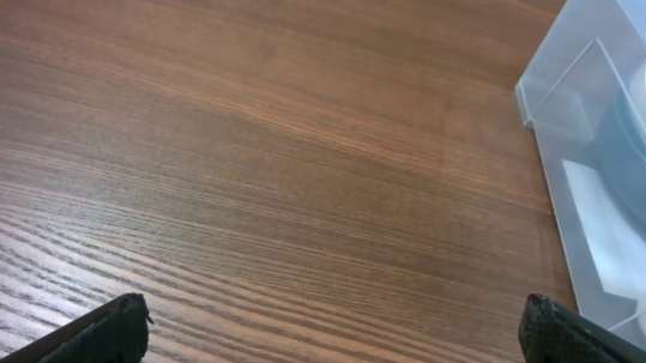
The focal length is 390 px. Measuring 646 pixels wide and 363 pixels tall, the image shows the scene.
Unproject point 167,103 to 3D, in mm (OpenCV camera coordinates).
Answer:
(-114, -57, 287)

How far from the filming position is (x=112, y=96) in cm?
28.1

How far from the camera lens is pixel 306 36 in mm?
374

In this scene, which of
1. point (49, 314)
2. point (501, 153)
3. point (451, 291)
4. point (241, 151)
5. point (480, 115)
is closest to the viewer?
point (49, 314)

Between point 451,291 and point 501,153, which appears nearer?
point 451,291

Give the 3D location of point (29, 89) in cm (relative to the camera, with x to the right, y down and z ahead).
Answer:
(-20.1, -6.3, 27.0)

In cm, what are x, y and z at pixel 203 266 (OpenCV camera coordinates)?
(-6.7, 4.8, 22.0)

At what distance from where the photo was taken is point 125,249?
0.22 metres

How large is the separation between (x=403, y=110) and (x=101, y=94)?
0.23m

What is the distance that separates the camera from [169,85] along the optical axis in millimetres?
299

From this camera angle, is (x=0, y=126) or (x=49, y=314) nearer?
(x=49, y=314)

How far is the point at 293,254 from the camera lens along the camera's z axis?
0.773 ft

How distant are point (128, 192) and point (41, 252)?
53 mm

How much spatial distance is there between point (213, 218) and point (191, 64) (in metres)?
0.15

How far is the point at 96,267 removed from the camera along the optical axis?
20.9cm

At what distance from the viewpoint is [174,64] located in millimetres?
313

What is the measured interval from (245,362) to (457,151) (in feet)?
0.74

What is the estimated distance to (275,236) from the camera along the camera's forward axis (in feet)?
0.79

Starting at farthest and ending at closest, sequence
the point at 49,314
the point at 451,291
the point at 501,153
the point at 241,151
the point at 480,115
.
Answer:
1. the point at 480,115
2. the point at 501,153
3. the point at 241,151
4. the point at 451,291
5. the point at 49,314

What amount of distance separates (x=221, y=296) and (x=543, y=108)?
315 millimetres

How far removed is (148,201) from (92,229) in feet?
0.10

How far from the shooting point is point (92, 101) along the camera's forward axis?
0.901 ft
